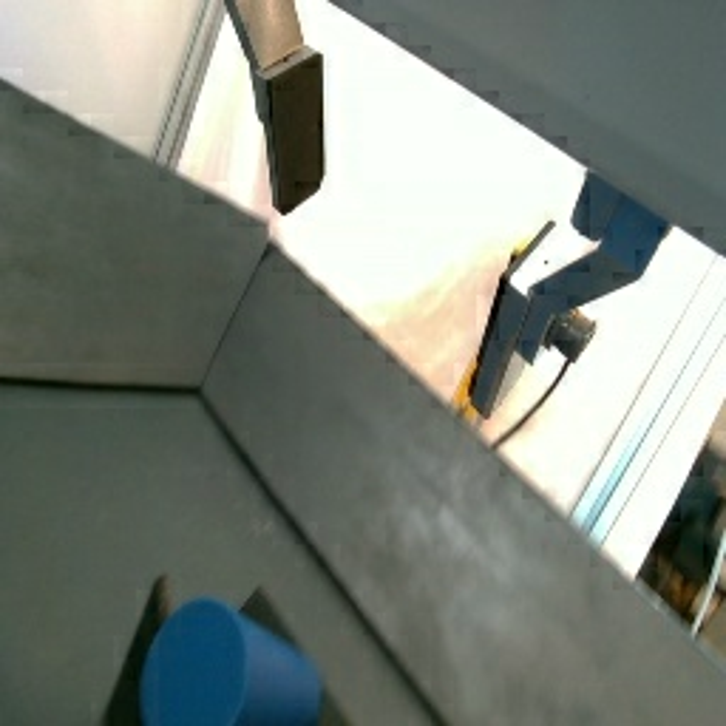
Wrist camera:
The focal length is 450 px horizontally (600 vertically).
Ranking pixel (648,222) and pixel (24,267) by depth, the farther comes out as pixel (24,267).
The camera sees pixel (69,497) at a depth of 33.7 cm.
The range from the camera to pixel (475,560) is 44.0 cm.
Behind pixel (466,582), at a greater camera distance, sits pixel (214,208), by 16.7 cm.
The Euclidean distance from pixel (648,222) to pixel (69,497) measures 38.5 cm.
The distance from the camera to pixel (171,265) is 53.2 cm.
